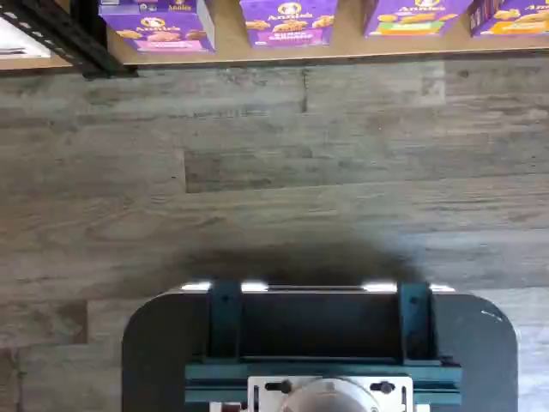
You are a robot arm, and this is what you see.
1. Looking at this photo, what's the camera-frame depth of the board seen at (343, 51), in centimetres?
92 centimetres
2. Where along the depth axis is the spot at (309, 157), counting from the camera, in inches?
39 inches
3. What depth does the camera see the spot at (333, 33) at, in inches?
36 inches
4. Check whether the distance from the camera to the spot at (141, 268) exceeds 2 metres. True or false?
false
